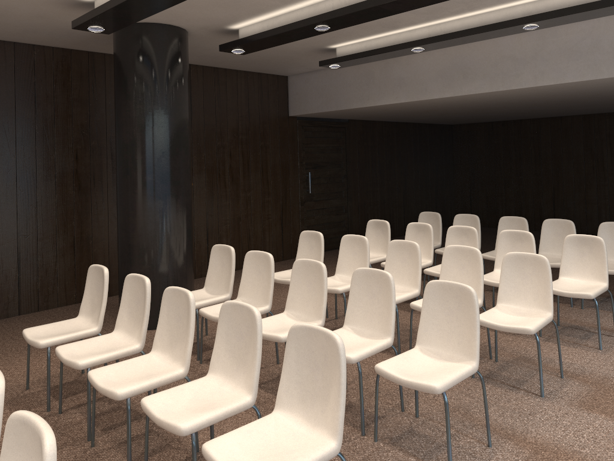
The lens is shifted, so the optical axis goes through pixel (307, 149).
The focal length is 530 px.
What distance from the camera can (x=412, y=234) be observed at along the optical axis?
6357mm

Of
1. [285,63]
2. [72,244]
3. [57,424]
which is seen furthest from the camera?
[285,63]

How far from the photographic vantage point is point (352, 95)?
808cm

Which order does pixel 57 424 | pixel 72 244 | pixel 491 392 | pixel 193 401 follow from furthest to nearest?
pixel 72 244 > pixel 491 392 > pixel 57 424 > pixel 193 401

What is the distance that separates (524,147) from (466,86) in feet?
18.8

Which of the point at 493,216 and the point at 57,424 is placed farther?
the point at 493,216

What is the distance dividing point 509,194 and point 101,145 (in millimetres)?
8931

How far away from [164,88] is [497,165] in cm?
890

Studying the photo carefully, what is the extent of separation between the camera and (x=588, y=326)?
16.6 ft

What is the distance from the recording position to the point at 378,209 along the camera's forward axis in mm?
10755

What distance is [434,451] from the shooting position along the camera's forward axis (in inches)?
118

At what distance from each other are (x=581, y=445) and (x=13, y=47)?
6.51 meters

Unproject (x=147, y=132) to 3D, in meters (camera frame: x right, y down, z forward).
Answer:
(-1.64, -0.17, 5.40)

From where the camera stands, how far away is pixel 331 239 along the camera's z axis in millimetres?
9806

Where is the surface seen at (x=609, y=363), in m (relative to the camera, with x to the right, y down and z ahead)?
(2.40, 1.70, 4.17)

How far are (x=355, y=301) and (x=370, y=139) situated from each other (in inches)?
277

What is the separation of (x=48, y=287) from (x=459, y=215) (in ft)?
17.3

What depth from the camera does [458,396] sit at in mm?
3677

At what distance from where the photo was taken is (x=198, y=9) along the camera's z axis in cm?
502

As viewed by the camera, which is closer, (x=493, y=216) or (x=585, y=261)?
(x=585, y=261)

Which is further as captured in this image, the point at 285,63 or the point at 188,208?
the point at 285,63

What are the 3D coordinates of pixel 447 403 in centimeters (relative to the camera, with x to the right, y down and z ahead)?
(74, 134, 278)

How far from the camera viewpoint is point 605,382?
3.83m
